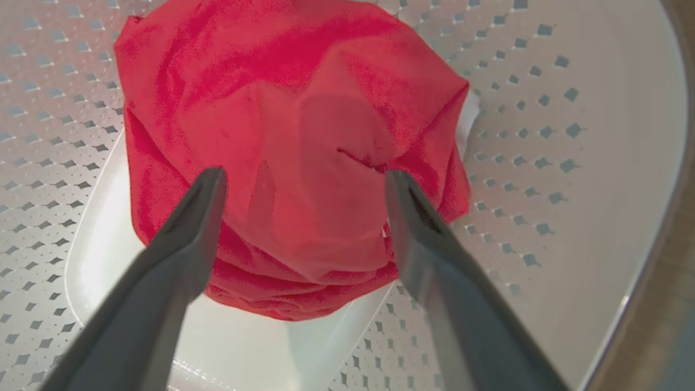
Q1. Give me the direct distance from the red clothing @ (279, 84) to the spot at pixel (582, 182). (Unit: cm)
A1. 12.5

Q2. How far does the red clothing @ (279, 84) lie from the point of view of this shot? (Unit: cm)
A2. 17.2

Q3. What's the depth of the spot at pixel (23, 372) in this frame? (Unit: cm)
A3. 18.6

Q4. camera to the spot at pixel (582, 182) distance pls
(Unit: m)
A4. 0.156

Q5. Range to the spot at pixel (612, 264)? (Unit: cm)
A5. 13.5

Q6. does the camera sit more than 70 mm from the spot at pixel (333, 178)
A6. yes

